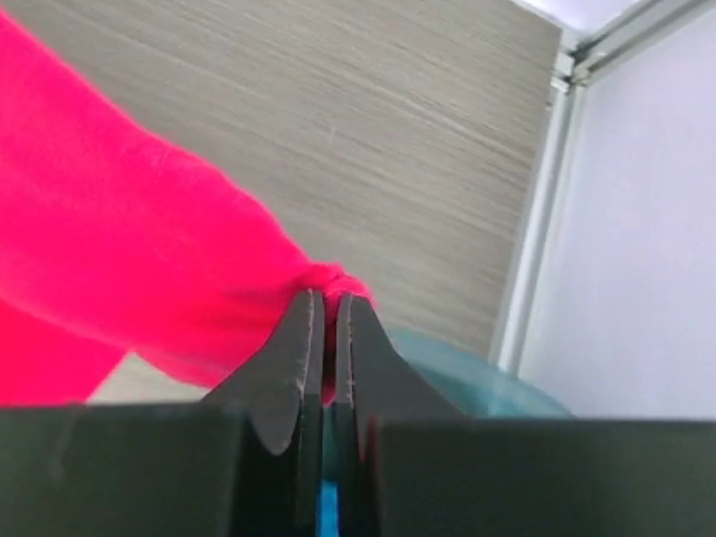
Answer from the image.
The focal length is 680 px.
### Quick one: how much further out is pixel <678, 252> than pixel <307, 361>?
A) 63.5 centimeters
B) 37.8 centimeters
B

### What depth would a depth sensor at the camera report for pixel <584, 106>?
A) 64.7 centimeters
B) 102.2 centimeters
A

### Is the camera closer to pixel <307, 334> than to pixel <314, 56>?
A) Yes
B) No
A

